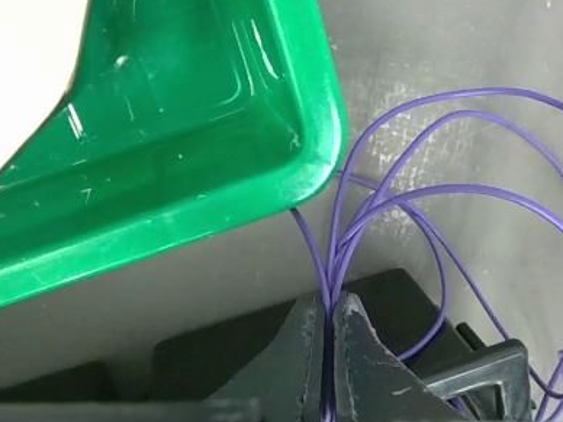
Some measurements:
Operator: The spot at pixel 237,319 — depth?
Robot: 21.9 centimeters
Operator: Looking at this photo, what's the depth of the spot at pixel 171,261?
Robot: 21.0 centimeters
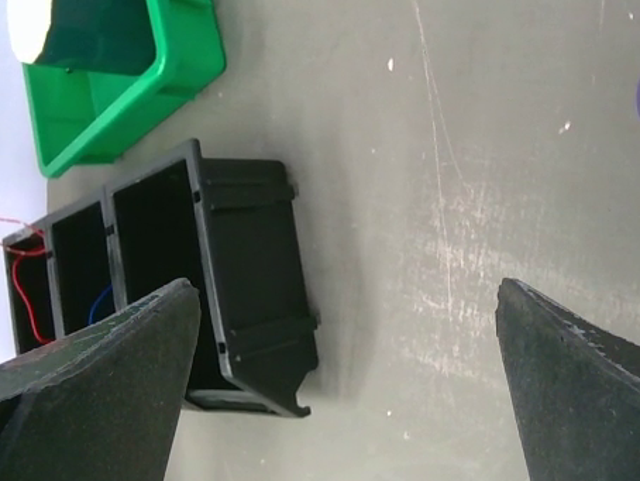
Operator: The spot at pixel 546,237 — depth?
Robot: 26.3 centimeters
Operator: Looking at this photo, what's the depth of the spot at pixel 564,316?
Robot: 11.3 centimeters
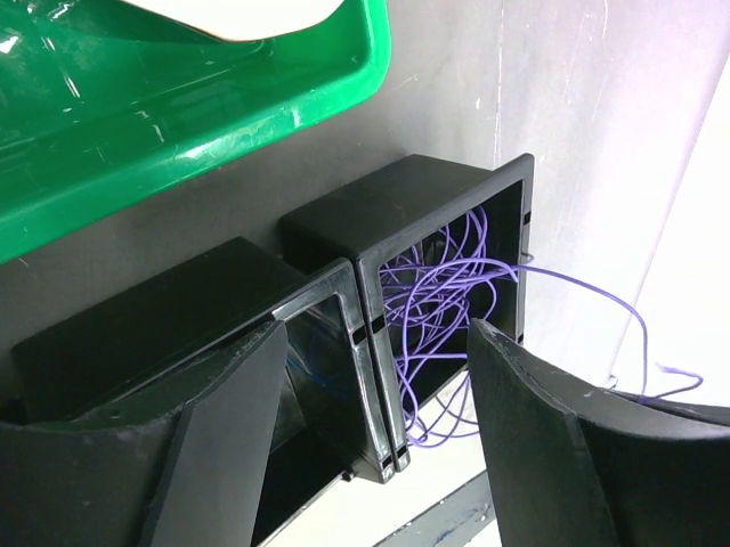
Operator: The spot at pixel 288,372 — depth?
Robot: 26.1 centimeters
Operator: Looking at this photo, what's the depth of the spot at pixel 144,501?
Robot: 6.3 centimeters
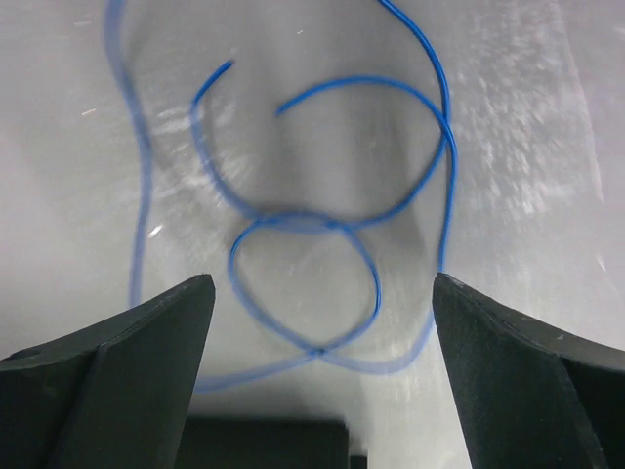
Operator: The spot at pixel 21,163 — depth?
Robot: 15.3 centimeters
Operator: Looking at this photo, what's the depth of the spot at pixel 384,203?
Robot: 14.8 centimeters
